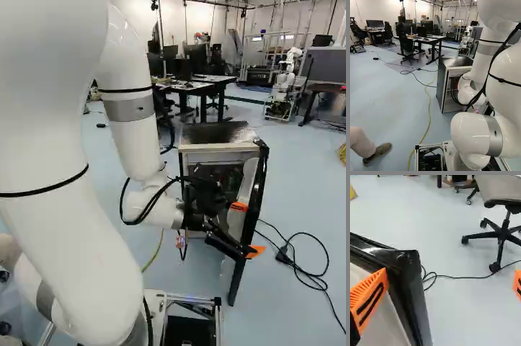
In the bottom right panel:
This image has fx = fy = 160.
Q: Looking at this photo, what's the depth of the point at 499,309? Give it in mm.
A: Depth: 979 millimetres.
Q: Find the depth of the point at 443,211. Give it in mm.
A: It's roughly 1807 millimetres from the lens.
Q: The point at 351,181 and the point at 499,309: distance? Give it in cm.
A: Somewhere around 277 centimetres.
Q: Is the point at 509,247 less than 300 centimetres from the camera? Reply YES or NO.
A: YES
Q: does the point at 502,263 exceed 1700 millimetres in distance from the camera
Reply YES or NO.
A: NO
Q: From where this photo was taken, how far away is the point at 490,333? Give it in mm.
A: Close to 899 millimetres.
